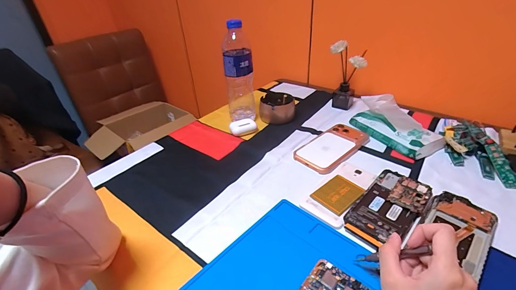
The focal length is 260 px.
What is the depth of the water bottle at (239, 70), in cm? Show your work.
Edge pixels: (233, 18), (243, 119)
Physical span parallel to the image plane ≈ 23.1 cm
Span in pixels = √((243 - 233)² + (119 - 18)²) = 101 px
Depth = focal length × physical span / span in pixels = 260 × 23.1 / 101 = 59.5 cm
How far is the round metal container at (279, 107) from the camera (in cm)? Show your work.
Edge pixels: (259, 109), (295, 109)
Physical span parallel to the image plane ≈ 9.2 cm
Span in pixels = 295 - 259 = 36 px
Depth = focal length × physical span / span in pixels = 260 × 9.2 / 36 = 66.4 cm
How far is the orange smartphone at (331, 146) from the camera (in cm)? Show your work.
Edge pixels: (305, 165), (360, 131)
Physical span parallel to the image plane ≈ 13.1 cm
Span in pixels = √((360 - 305)² + (165 - 131)²) = 65 px
Depth = focal length × physical span / span in pixels = 260 × 13.1 / 65 = 52.4 cm
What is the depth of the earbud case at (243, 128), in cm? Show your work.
Edge pixels: (230, 130), (256, 123)
Physical span parallel to the image plane ≈ 6.3 cm
Span in pixels = √((256 - 230)² + (130 - 123)²) = 27 px
Depth = focal length × physical span / span in pixels = 260 × 6.3 / 27 = 60.7 cm
